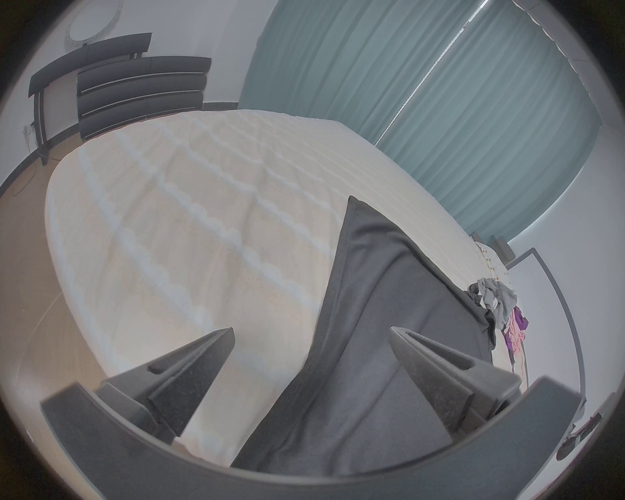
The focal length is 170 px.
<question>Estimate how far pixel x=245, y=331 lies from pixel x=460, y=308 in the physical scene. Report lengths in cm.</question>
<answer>46.2 centimetres</answer>
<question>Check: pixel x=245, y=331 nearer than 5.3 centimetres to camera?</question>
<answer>no</answer>
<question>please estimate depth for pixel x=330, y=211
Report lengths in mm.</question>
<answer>280 millimetres</answer>
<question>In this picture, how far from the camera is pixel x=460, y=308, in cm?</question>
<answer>31.5 centimetres</answer>
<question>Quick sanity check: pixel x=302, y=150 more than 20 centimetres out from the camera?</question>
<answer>yes</answer>
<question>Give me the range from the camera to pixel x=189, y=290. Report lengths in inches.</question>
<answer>4.9 inches</answer>
